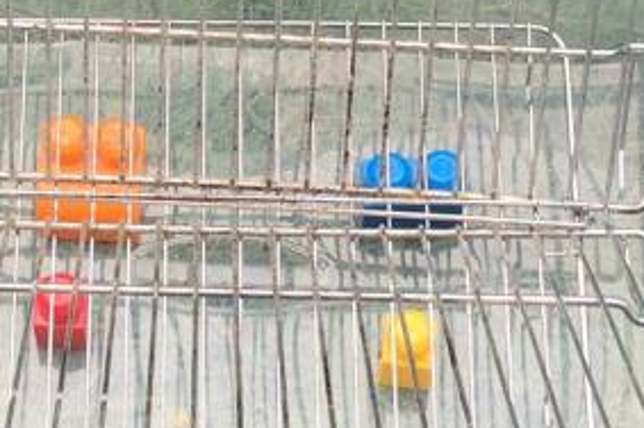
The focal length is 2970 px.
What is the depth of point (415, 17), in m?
1.87
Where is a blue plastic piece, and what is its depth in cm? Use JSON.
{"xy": [408, 178], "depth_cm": 179.1}
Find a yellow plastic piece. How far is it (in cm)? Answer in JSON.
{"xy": [401, 349], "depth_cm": 173.1}
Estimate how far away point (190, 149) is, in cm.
184.9
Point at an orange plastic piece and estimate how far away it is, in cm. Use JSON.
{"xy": [85, 165], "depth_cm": 176.6}
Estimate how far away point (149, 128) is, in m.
1.85
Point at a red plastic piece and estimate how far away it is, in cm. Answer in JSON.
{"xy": [60, 315], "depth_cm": 174.0}
